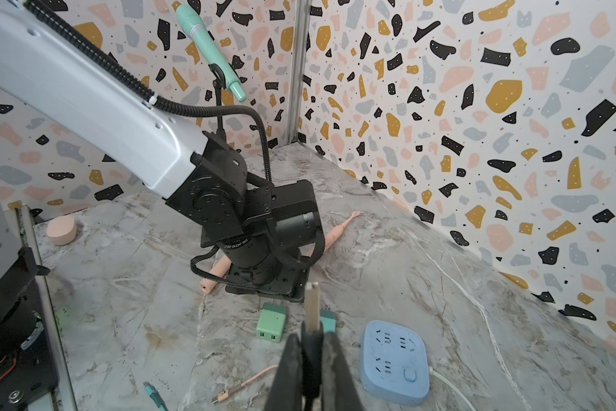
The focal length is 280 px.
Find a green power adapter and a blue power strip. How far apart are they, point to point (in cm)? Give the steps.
Green power adapter: pixel (270, 326), depth ≈ 43.7 cm
Blue power strip: pixel (395, 372), depth ≈ 40.1 cm
Difference across the image ≈ 19.0 cm
Depth difference = 43.7 − 40.1 = 3.6 cm
Total distance = √(difference across the image² + depth difference²) = √(19.0² + 3.6²) = 19.3 cm
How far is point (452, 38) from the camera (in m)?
0.595
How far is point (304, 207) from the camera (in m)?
0.307
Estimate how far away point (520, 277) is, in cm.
63.0
